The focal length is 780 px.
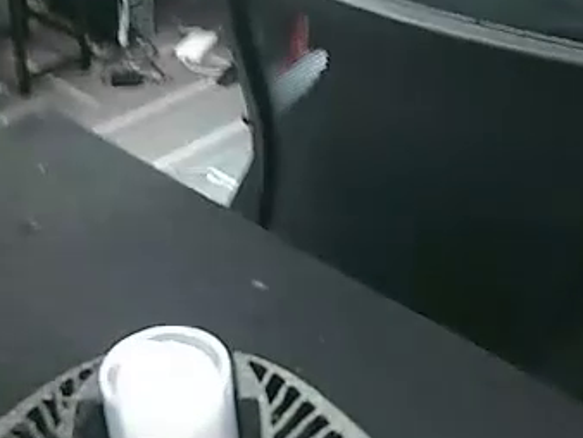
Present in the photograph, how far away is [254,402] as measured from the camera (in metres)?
0.118

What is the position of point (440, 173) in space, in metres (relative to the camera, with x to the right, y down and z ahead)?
(0.125, -0.038, 0.679)

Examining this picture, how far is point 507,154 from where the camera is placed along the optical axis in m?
0.639

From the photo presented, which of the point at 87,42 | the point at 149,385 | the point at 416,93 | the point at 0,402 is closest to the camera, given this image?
the point at 149,385

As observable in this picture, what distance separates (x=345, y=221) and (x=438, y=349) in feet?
0.744

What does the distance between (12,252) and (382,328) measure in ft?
0.926

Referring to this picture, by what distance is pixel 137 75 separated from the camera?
7.277ft

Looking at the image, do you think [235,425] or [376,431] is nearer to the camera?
[235,425]

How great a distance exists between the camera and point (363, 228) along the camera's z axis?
0.754 meters

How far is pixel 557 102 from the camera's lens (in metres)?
0.586

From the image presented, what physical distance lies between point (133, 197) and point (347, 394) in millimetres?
253

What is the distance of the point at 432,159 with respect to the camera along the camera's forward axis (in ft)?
2.202

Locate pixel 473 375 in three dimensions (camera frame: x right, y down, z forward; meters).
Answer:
(0.121, 0.105, 0.542)

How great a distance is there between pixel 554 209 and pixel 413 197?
11.5cm

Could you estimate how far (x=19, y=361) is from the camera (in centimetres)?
50.5

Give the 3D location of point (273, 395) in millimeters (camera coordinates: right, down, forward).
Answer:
(-3, 27, 121)

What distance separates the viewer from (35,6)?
2.322 metres

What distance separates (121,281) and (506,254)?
33.8 cm

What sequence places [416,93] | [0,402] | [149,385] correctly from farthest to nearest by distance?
1. [416,93]
2. [0,402]
3. [149,385]

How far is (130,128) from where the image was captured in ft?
6.647

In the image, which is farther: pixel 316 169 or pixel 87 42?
pixel 87 42

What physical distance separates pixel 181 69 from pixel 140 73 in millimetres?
124
